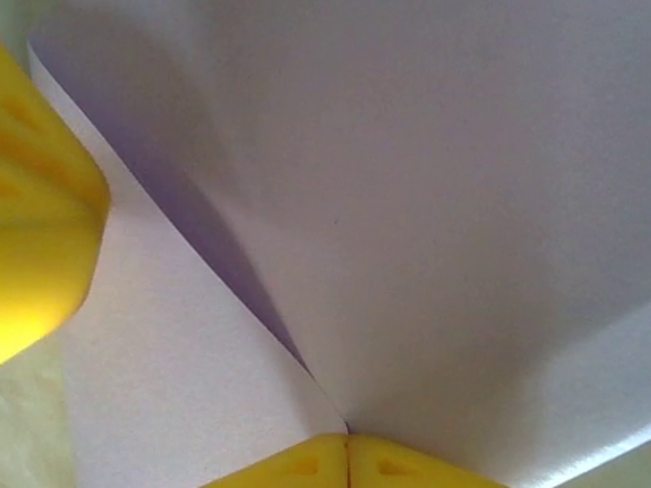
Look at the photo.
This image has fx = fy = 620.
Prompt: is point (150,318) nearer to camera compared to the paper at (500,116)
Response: No

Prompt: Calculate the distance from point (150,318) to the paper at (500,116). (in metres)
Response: Approx. 0.066m

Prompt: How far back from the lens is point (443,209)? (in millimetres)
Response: Approx. 78mm

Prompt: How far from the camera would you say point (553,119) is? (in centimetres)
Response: Approx. 7.0cm

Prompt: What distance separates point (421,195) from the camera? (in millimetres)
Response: Approx. 79mm

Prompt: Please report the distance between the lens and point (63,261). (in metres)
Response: Approx. 0.069m

